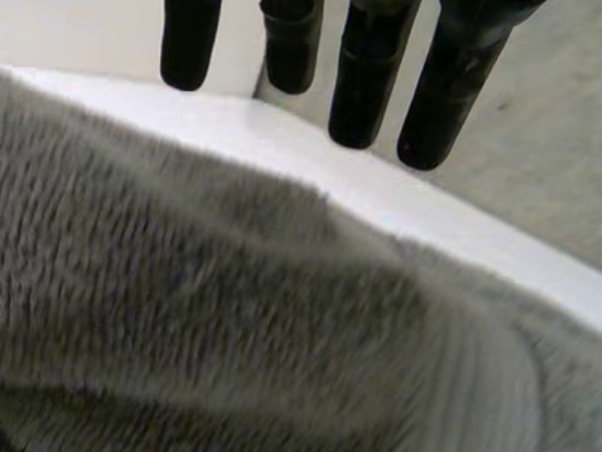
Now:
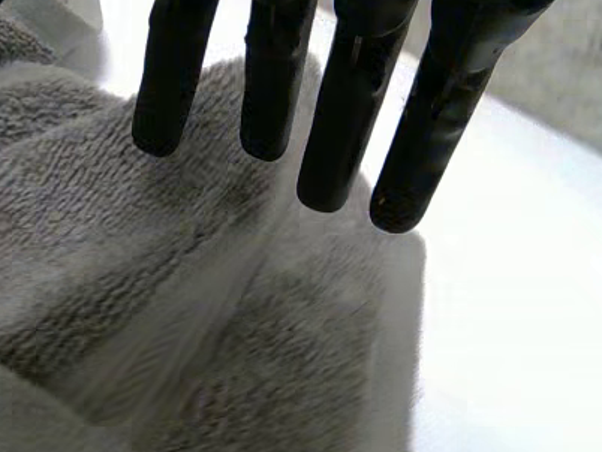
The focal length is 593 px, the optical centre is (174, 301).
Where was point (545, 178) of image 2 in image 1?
out of view
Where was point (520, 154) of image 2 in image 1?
out of view
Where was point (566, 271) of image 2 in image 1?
out of view
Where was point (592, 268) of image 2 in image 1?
out of view
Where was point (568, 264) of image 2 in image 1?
out of view
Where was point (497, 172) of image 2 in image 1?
out of view
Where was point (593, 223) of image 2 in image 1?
out of view
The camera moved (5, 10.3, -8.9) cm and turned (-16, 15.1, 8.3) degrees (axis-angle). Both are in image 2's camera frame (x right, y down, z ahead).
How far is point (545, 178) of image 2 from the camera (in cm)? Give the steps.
Same point in image 1: out of view, so can't triangulate
Depth by eye ≈ 49.0 cm
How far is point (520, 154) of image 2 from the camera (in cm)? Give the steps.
Same point in image 1: out of view, so can't triangulate
Depth by eye ≈ 50.3 cm
